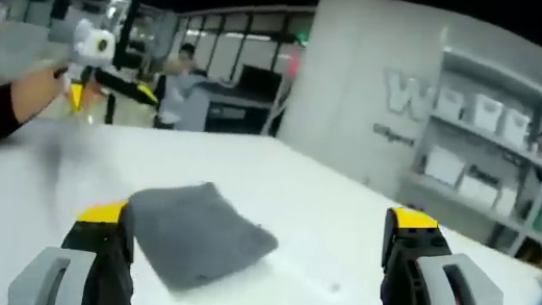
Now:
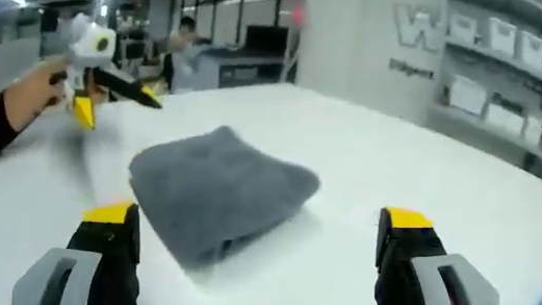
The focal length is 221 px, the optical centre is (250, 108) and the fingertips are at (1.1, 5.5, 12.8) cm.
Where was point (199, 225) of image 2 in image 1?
[181, 260]
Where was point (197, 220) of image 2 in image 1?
[179, 254]
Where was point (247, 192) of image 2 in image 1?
[219, 239]
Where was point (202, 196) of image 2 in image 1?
[186, 239]
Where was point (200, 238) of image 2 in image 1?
[181, 269]
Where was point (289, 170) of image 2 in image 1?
[254, 229]
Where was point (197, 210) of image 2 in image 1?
[180, 247]
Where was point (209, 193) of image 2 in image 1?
[192, 237]
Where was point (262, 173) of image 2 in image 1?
[233, 227]
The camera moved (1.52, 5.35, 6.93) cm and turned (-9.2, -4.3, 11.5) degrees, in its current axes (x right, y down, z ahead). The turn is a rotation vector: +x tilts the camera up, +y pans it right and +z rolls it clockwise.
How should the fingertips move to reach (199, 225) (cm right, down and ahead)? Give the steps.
Match in image 1: (181, 260)
Lens distortion: too large to triangulate
Depth by eye ≈ 18.3 cm
Right of the camera ≈ -4.9 cm
Down from the camera ≈ 11.1 cm
From the fingertips = (right, down, depth) - fingertips = (-4.9, 11.1, 18.3) - (1.1, 5.5, 12.8) = (-6.0, 5.6, 5.5) cm
Between the fingers? no
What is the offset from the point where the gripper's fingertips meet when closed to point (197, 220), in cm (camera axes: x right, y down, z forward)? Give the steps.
Match in image 1: (179, 254)
Lens distortion: too large to triangulate
Depth by eye ≈ 18.6 cm
Right of the camera ≈ -5.1 cm
Down from the camera ≈ 10.6 cm
From the fingertips = (right, down, depth) - fingertips = (-5.1, 10.6, 18.6) - (1.1, 5.5, 12.8) = (-6.2, 5.1, 5.8) cm
Between the fingers? no
